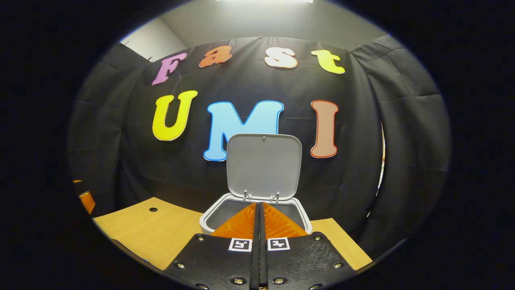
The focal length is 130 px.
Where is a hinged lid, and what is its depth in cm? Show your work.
Position in the image: (263, 154)
Edge pixels: (226, 164), (300, 168)
Apparent size = √((300 − 226)² + (168 − 164)²) = 74 px
True size ≈ 18.3 cm
Depth = focal length × true size / apparent size = 130 × 18.3 / 74 = 32.1 cm
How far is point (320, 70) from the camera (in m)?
0.497
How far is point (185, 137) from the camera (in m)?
0.522
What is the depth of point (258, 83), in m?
0.510
